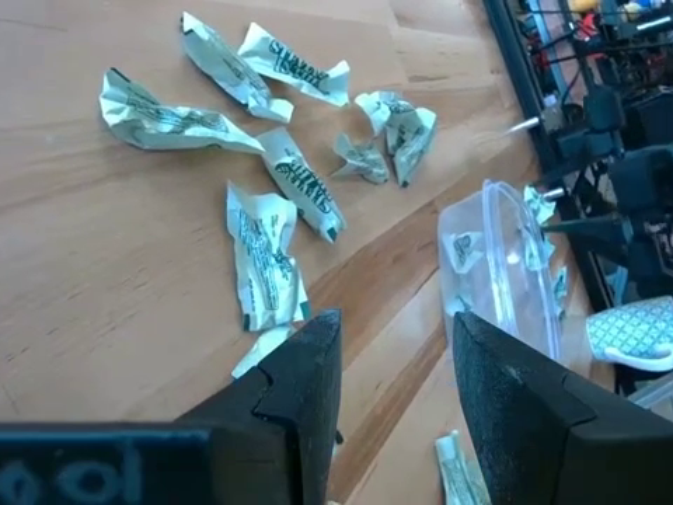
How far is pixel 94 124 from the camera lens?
0.152 metres

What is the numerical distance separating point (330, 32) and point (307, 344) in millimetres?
248

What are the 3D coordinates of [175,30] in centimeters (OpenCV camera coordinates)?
(-6.5, -9.0, 18.8)

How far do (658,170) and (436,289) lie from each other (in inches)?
9.04

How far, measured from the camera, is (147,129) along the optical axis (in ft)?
0.518

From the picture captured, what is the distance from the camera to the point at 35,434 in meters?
0.037

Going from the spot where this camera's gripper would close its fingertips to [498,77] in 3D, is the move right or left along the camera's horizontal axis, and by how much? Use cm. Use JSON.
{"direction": "right", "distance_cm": 19.3}

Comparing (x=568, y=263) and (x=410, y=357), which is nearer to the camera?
(x=410, y=357)

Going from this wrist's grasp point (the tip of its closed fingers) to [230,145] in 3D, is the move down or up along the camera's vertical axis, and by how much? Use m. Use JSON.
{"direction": "up", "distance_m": 0.062}

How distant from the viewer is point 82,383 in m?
0.129

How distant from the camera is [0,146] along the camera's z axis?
0.130 m

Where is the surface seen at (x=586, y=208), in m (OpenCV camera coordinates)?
(0.379, -0.067, 0.663)

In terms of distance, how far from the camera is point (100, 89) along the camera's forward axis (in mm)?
156

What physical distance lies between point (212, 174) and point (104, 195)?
0.044m

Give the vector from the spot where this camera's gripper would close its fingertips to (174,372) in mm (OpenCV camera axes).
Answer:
(-69, 19, 42)

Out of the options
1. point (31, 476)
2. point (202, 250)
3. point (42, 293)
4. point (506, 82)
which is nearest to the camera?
point (31, 476)

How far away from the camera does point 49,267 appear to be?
0.430ft

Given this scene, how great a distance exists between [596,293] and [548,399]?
2.322 ft

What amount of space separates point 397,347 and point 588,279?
544 mm

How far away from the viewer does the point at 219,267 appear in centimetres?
17.4

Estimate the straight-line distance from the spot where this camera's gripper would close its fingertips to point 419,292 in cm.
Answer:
18.0

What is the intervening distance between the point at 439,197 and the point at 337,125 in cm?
11.8

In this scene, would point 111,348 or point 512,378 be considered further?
point 111,348

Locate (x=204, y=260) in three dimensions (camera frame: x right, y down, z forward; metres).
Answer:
(-0.048, 0.003, 0.170)

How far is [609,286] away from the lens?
0.681m

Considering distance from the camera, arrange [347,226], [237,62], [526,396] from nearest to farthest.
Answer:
[526,396] → [237,62] → [347,226]
